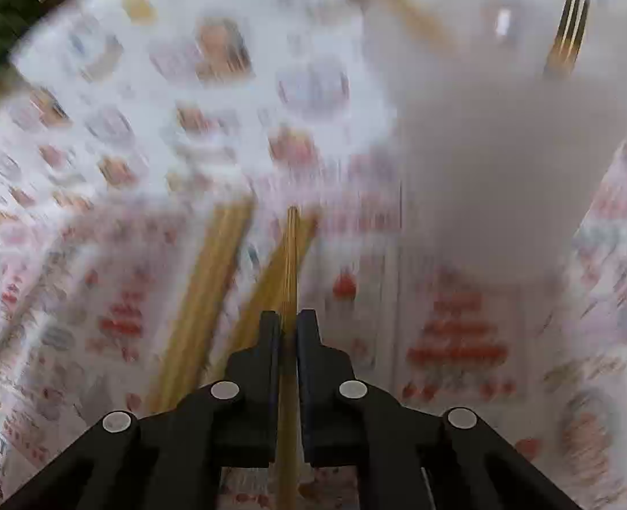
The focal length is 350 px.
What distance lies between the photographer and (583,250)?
0.420ft

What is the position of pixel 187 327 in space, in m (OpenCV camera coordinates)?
(-0.061, 0.036, 0.163)

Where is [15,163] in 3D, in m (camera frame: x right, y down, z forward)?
(-0.246, -0.071, 0.207)

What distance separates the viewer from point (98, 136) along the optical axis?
0.191m

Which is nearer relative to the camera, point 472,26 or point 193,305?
point 472,26

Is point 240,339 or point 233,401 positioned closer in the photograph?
point 233,401

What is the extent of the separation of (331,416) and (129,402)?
0.129 meters

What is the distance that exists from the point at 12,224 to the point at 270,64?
13.83 inches

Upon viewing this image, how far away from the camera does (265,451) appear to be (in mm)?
67

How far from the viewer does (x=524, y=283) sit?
13.1cm

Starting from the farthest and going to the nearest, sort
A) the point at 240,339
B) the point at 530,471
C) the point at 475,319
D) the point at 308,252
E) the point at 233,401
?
the point at 308,252
the point at 240,339
the point at 475,319
the point at 233,401
the point at 530,471

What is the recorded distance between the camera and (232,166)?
8.35 inches

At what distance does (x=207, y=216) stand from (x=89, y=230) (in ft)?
0.396

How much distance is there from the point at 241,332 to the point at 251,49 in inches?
5.19

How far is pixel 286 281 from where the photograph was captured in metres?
0.159

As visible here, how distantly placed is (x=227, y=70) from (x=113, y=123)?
3.45 inches

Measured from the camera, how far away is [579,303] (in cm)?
11.7

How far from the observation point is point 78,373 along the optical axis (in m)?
0.168

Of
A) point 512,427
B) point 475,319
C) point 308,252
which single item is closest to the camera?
point 512,427

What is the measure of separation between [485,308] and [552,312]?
31mm

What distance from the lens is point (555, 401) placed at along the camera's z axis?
10.2 cm

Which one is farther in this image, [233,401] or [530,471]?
[233,401]

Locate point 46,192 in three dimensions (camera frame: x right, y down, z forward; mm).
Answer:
(-234, -51, 241)
